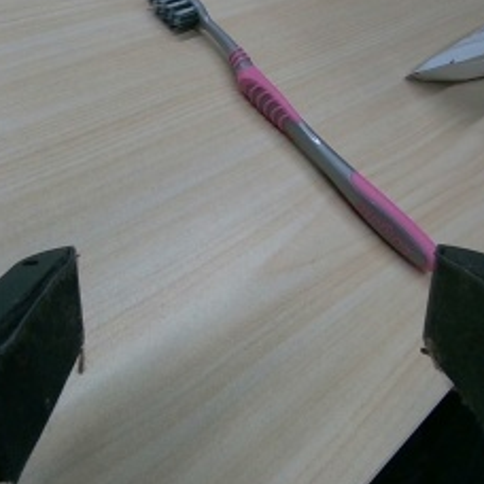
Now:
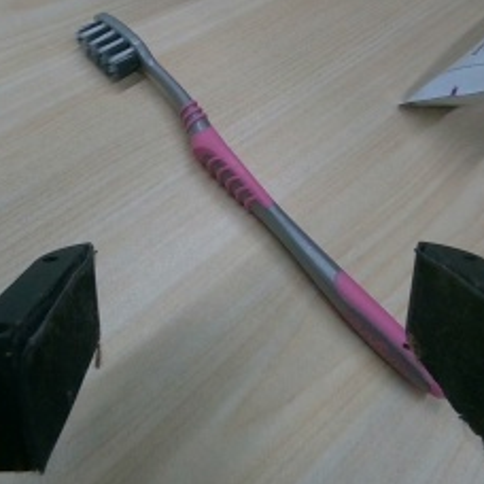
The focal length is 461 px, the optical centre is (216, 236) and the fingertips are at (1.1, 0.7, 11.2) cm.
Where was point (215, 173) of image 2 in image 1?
[255, 100]
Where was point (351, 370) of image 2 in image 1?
[361, 249]
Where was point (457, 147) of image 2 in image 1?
[453, 112]
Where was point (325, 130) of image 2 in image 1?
[344, 87]
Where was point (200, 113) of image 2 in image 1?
[245, 56]
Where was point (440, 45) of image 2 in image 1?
[442, 41]
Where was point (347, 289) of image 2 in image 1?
[360, 185]
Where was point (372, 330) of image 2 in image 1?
[380, 217]
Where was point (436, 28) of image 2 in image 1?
[439, 29]
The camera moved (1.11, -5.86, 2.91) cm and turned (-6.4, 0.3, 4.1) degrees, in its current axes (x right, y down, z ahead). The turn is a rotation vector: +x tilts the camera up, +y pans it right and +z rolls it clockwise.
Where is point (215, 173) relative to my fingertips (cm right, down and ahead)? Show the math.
Match in image 1: (255, 100)
Lens distortion: small
Corrected for the turn = (255, 100) rotated by (6.4, -0.3, -4.1) degrees = (242, 39)
Shift in y = 39 − 173 = -134 px
Pixels from centre = 39 − 236 = -197 px
Depth = (focal length × move down − pixels from centre × move ahead) ÷ shift = (461 × (-5.86) − (-197) × 2.91) ÷ (-134) = (-2701.46 − (-573.27)) ÷ (-134) = -2128.19 ÷ (-134) = 15.9 cm
Right of the camera = (x − centre x) × depth ÷ focal length = (215 − 216) × 15.9 ÷ 461 = 0.0 cm
Down from the camera = (y − centre y) × depth ÷ focal length = (173 − 236) × 15.9 ÷ 461 = -2.2 cm
Offset = (right, down, depth) − fingertips = (0.0, -2.2, 15.9) − (1.1, 0.7, 11.2) = (-1.1, -2.9, 4.7) cm
Between the fingers? no
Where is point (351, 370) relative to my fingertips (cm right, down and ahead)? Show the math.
Match in image 1: (361, 249)
Lens distortion: small
Corrected for the turn = (361, 249) rotated by (6.4, -0.3, -4.1) degrees = (358, 187)
Shift in y = 187 − 370 = -183 px
Pixels from centre = 187 − 236 = -49 px
Depth = (focal length × move down − pixels from centre × move ahead) ÷ shift = (461 × (-5.86) − (-49) × 2.91) ÷ (-183) = (-2701.46 − (-142.59)) ÷ (-183) = -2558.87 ÷ (-183) = 14.0 cm
Right of the camera = (x − centre x) × depth ÷ focal length = (351 − 216) × 14.0 ÷ 461 = 4.1 cm
Down from the camera = (y − centre y) × depth ÷ focal length = (370 − 236) × 14.0 ÷ 461 = 4.1 cm
Offset = (right, down, depth) − fingertips = (4.1, 4.1, 14.0) − (1.1, 0.7, 11.2) = (3.0, 3.4, 2.8) cm
Between the fingers? no
